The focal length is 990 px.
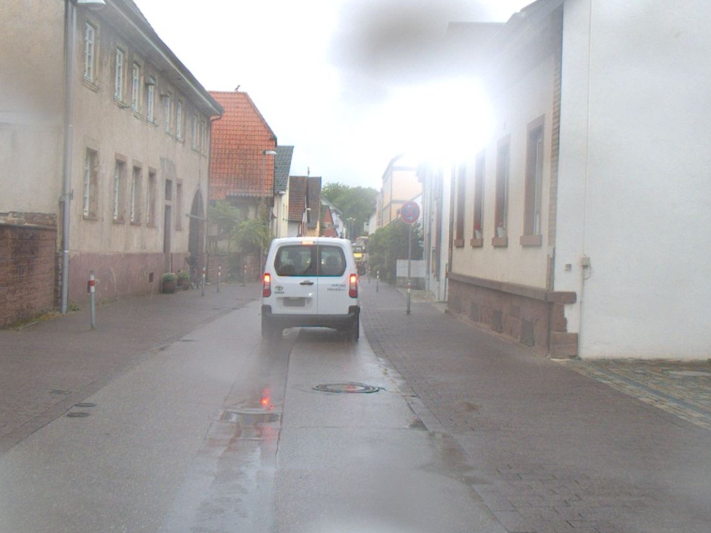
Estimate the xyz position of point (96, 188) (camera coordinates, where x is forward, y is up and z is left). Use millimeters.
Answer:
(23512, 1781, 6200)

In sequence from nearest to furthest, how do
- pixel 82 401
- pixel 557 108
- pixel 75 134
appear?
pixel 82 401 < pixel 557 108 < pixel 75 134

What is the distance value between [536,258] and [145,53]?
51.0ft

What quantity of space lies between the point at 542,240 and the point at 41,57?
11.3 m

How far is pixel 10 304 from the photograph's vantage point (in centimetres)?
1651

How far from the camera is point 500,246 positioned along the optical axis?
66.0ft

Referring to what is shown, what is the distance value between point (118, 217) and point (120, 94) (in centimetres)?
311

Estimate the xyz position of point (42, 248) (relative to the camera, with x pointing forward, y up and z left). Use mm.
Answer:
(18867, 337, 6041)

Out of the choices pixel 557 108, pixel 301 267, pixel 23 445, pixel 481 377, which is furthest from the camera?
pixel 301 267

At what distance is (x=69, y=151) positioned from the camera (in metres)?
20.7

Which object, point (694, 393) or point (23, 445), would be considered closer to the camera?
point (23, 445)

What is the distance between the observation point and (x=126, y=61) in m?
26.4

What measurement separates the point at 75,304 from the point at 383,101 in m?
9.76

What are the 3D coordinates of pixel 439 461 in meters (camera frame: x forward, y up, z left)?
(7.52, -1.40, -0.63)

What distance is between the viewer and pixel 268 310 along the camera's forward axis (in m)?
17.3

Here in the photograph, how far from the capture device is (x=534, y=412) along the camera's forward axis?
9.98 metres

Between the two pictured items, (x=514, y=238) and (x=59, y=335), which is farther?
(x=514, y=238)

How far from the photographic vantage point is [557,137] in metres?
15.5

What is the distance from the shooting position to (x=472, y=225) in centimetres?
2399

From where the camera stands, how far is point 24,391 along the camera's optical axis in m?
9.61

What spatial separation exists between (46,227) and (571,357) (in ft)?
37.2

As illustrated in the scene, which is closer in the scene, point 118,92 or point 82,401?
point 82,401

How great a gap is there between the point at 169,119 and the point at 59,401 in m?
24.8
